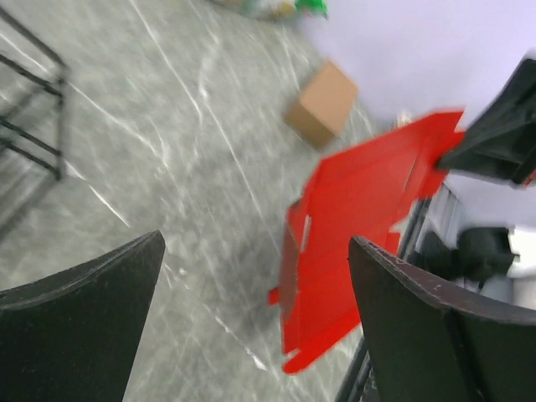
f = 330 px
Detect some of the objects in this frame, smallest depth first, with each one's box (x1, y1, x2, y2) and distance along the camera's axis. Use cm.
black wire rack: [0, 6, 69, 240], 34.9 cm
brown cardboard box: [285, 61, 358, 148], 56.4 cm

